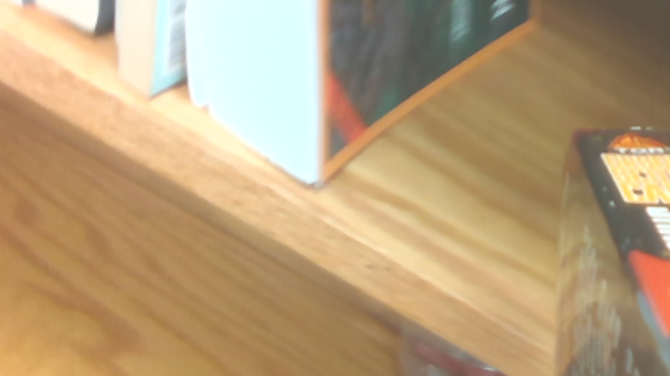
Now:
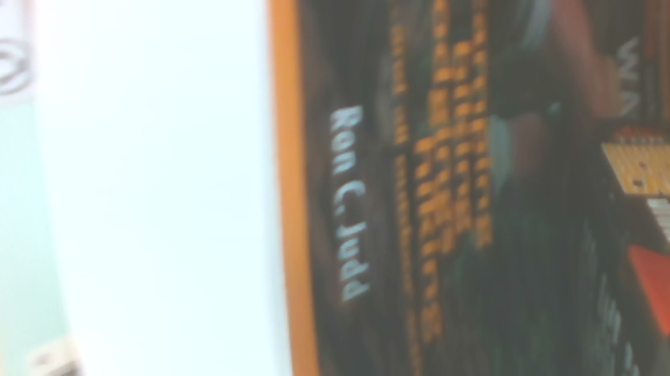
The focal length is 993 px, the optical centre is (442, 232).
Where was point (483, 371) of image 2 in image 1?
out of view
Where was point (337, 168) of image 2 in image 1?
out of view
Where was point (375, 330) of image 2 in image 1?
out of view
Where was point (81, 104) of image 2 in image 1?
out of view
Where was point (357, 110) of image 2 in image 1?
out of view
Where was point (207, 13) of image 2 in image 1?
out of view
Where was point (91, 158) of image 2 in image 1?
out of view
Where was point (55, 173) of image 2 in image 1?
out of view
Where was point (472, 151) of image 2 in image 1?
out of view
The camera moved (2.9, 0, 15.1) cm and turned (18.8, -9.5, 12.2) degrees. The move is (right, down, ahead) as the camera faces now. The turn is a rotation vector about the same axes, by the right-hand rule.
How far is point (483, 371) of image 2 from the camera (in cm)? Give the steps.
In image 1: out of view, so can't triangulate
Depth by eye ≈ 19.6 cm
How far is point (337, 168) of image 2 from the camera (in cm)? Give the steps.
In image 1: out of view, so can't triangulate
Depth by eye ≈ 15.0 cm
